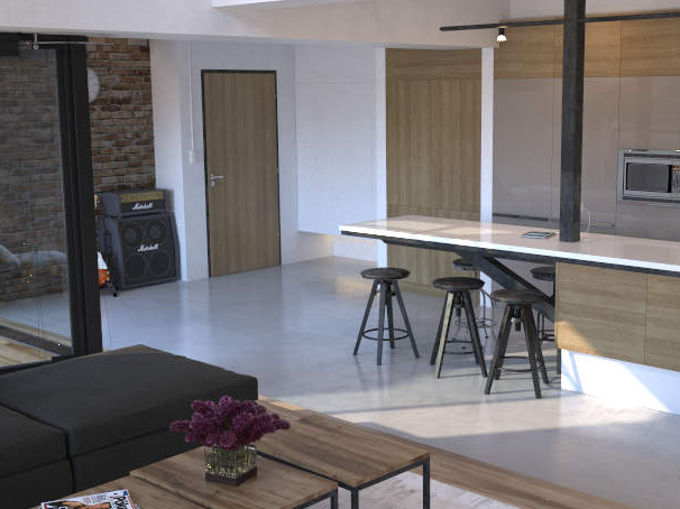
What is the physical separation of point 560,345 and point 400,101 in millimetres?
3688

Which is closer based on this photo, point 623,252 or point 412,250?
point 623,252

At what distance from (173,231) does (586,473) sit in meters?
6.12

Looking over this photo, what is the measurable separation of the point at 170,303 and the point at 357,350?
2.56m

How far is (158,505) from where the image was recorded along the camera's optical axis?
130 inches

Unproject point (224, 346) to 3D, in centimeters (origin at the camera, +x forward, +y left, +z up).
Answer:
(755, 87, -70)

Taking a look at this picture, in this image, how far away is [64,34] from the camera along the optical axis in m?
6.04

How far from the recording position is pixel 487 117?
8.52 m

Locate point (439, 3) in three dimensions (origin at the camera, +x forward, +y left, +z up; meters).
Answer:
(7.73, -0.78, 1.96)

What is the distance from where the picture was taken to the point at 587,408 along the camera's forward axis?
5934 mm

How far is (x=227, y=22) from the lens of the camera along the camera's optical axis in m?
6.30

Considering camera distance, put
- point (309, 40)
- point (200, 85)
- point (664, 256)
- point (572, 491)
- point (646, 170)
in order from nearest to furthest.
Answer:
point (572, 491)
point (664, 256)
point (309, 40)
point (646, 170)
point (200, 85)

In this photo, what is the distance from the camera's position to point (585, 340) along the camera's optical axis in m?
6.07

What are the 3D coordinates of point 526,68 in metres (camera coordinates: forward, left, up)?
(8.18, -1.55, 1.54)

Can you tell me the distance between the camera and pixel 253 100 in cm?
1054

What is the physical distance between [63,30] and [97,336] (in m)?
1.95

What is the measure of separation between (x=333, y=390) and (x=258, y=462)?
108 inches

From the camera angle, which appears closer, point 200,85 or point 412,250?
point 412,250

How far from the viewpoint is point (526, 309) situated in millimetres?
6196

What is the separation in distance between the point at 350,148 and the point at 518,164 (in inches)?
101

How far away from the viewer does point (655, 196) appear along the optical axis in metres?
7.52

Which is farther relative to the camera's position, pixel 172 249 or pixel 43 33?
pixel 172 249

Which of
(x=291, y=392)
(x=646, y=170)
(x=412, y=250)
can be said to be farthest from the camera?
(x=412, y=250)
